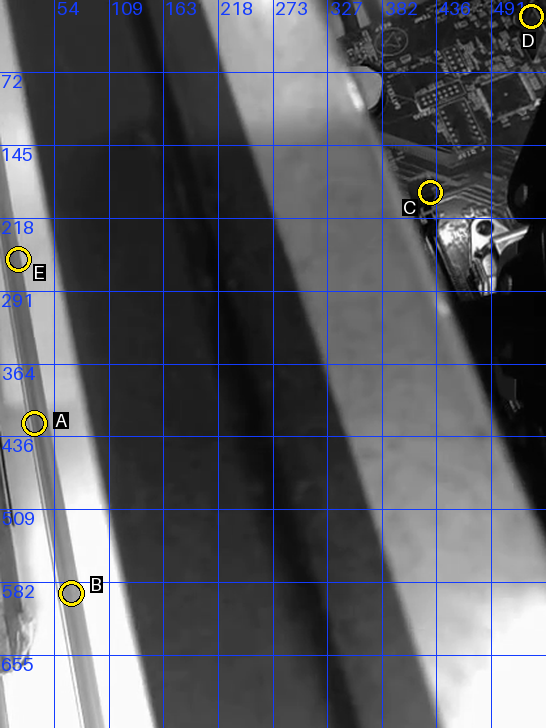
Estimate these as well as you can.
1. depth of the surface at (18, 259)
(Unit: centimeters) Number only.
23.5
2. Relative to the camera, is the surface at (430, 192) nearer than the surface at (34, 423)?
yes
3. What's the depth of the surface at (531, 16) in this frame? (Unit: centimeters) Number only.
17.6
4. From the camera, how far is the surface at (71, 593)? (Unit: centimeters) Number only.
20.1
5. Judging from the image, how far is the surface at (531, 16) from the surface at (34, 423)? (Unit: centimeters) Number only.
24.3
